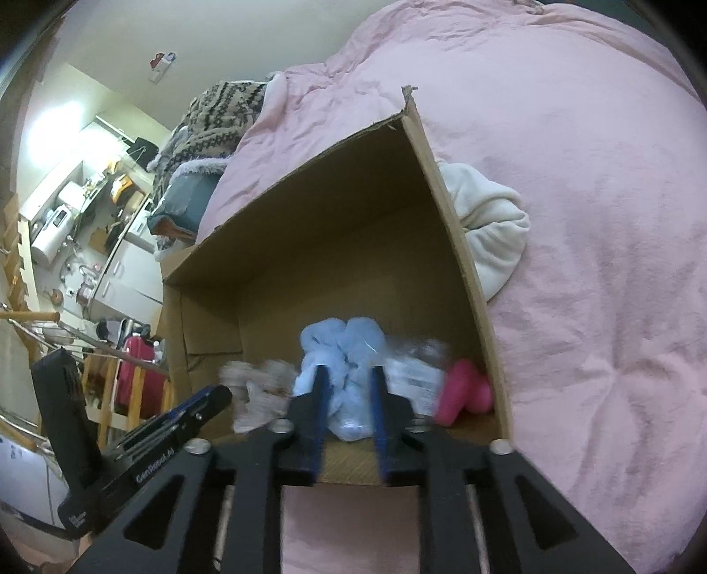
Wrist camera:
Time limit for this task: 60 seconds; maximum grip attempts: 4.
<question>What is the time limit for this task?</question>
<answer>60 seconds</answer>
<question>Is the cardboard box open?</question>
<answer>Yes, the cardboard box is open.</answer>
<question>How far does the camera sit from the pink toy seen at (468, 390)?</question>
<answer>approx. 15.7 cm</answer>
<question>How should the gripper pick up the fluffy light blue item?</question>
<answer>Close the jaws gently around its soft middle and lift it slowly, keeping clear of the items beside it.</answer>
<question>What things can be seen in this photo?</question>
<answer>An open cardboard box holding a few soft or wrapped items, a pink bedspread, a white cloth, a patterned fabric, a black gripper, and a cluttered room behind.</answer>
